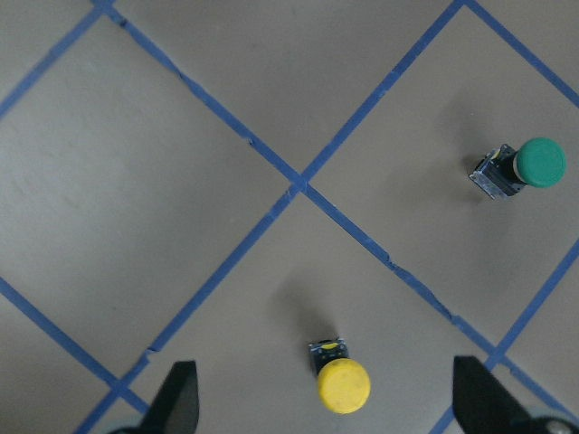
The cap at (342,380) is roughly 3.6cm across.
